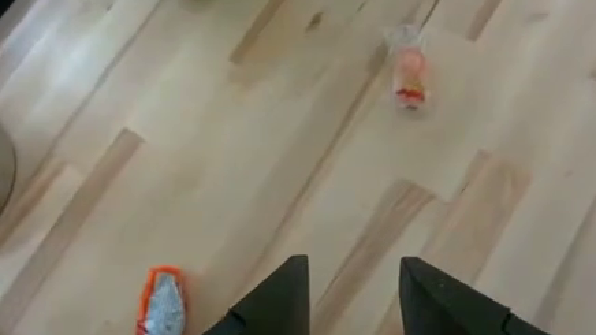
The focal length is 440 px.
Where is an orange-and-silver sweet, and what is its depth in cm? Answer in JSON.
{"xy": [159, 316], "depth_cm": 31.1}
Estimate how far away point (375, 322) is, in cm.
31.3
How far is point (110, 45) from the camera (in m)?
0.398
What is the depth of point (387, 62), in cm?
36.1
